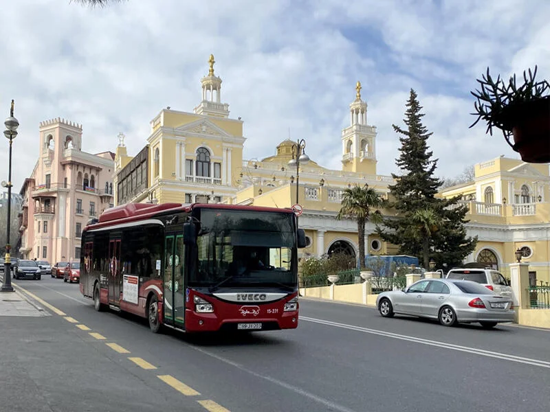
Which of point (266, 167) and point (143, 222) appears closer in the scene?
point (143, 222)

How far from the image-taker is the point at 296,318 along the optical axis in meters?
12.0

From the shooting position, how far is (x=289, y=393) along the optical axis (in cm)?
723

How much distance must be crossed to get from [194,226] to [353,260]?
81.9 feet

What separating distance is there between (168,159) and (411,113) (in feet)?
77.0

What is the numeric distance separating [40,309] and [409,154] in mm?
30146

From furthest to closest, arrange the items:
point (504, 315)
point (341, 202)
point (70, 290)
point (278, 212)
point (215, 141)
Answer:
point (215, 141) > point (341, 202) > point (70, 290) > point (504, 315) > point (278, 212)

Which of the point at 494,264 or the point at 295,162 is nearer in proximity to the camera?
the point at 295,162

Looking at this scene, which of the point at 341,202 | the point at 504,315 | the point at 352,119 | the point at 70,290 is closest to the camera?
the point at 504,315

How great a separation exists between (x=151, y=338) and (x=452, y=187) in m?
57.7

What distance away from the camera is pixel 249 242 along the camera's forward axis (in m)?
11.6

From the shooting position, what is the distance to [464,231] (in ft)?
129

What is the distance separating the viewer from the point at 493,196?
186 feet

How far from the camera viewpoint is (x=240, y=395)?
7.06 metres

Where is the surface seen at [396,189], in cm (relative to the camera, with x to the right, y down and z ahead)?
(863, -115, 4103)

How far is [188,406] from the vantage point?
6.47m

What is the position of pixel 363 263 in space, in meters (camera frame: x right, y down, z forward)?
(5.27, 3.42, 34.38)

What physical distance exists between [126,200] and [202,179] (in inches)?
633

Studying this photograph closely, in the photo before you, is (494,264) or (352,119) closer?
(494,264)

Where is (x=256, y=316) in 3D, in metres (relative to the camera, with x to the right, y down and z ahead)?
(-0.36, 2.17, 11.36)

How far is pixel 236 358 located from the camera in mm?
9883

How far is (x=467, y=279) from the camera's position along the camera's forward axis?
1997 centimetres

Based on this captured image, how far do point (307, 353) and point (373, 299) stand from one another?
52.1 feet
